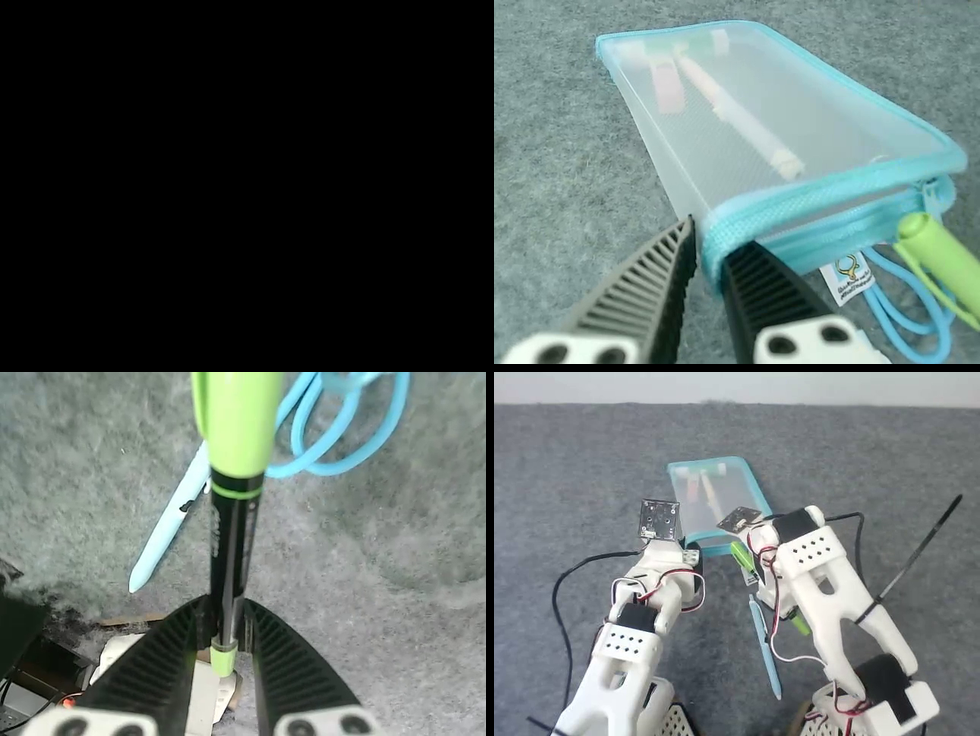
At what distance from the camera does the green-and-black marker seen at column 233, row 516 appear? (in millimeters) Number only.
85
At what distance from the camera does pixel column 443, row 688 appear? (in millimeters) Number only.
257
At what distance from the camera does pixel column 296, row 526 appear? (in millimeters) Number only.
191
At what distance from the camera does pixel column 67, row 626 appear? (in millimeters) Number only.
245
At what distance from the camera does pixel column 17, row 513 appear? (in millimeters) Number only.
197
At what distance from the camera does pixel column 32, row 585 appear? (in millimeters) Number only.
228
